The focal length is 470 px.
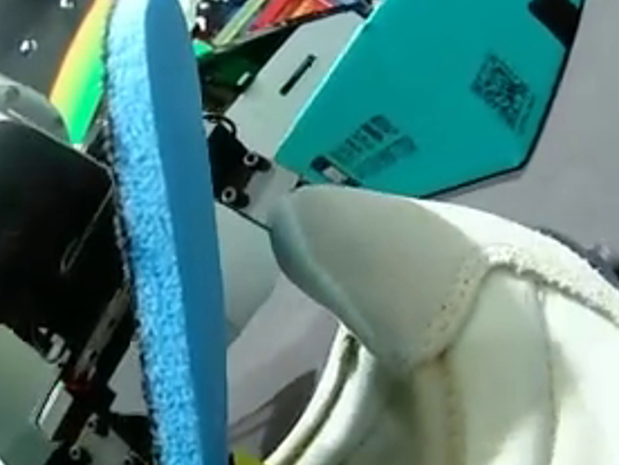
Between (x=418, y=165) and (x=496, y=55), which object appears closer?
(x=496, y=55)

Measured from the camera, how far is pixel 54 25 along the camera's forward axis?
5.72m

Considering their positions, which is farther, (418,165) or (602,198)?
(418,165)

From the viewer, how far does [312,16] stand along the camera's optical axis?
2.82m

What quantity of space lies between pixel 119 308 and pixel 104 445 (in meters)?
0.05

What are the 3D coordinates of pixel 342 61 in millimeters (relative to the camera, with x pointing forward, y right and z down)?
(331, 27, -123)

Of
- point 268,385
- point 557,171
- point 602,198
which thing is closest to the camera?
point 602,198

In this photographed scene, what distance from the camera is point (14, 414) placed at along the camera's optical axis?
85.51 inches

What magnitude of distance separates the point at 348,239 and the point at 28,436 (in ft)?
9.13

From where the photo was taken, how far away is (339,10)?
2886mm

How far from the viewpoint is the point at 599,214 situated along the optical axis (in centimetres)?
20.1

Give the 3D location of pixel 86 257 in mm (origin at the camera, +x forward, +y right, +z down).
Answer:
(161, -81, 8)

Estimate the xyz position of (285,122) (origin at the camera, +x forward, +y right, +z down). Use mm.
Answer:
(2698, -121, -633)

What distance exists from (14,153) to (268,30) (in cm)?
286.9

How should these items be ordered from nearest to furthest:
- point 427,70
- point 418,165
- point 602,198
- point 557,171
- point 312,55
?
point 602,198 → point 557,171 → point 427,70 → point 418,165 → point 312,55

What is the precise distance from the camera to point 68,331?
16.5 centimetres

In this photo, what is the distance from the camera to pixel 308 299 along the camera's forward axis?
0.60 meters

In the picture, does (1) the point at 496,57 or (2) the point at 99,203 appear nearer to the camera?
(2) the point at 99,203

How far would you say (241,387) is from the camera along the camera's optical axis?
594 millimetres

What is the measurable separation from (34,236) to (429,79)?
0.25 metres

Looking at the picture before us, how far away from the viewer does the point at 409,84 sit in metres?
0.31

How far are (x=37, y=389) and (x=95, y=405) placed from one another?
263.8cm

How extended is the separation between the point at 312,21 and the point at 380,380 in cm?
302.6
